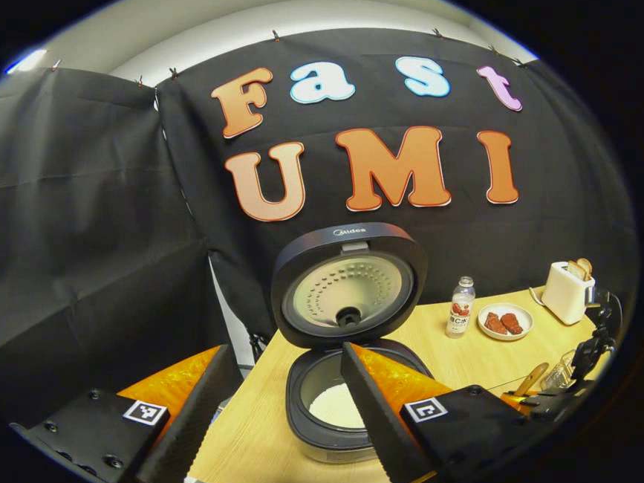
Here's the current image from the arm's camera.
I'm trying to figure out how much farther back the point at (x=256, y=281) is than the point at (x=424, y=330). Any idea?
Taking the point at (x=424, y=330) as the reference, the point at (x=256, y=281) is farther away by 50.5 cm.
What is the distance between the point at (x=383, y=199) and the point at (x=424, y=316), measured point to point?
As the crow flies, the point at (x=383, y=199) to the point at (x=424, y=316) is 47.1 cm.
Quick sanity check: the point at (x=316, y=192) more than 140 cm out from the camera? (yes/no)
no
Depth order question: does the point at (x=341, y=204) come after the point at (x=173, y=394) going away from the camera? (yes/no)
yes
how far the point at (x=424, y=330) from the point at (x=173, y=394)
distance from the point at (x=424, y=330) to the point at (x=173, y=394) is roughly 73.2 cm
